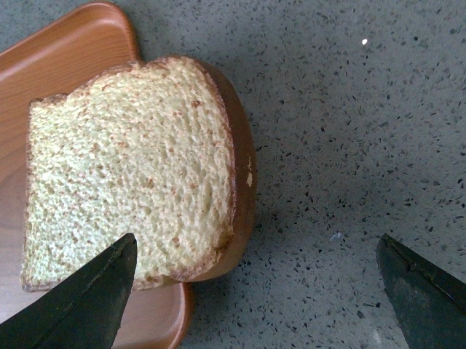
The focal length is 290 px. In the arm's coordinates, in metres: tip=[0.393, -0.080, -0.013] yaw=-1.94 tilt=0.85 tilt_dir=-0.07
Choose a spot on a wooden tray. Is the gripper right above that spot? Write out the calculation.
Wooden tray: pixel (92, 39)
Where the gripper would land: (279, 248)
Error right in the picture ≈ -0.120 m
Error up in the picture ≈ 0.137 m
Picture right, in the arm's axes = (cos(yaw), sin(yaw)) = (cos(-1.94), sin(-1.94)) = (-0.361, -0.933)
Picture up, in the arm's axes = (-sin(yaw), cos(yaw)) = (0.933, -0.361)
Move = error right × picture right + error up × picture up = -0.120 × (-0.361, -0.933) + 0.137 × (0.933, -0.361) = (0.171, 0.063) m
New position = tip + move = (0.393, -0.080) + (0.171, 0.063) = (0.564, -0.017) m
Length of the move = √(0.171² + 0.063²) = 0.182 m
Lined up (within 0.02 m)? 0.182 ≥ 0.02, so no
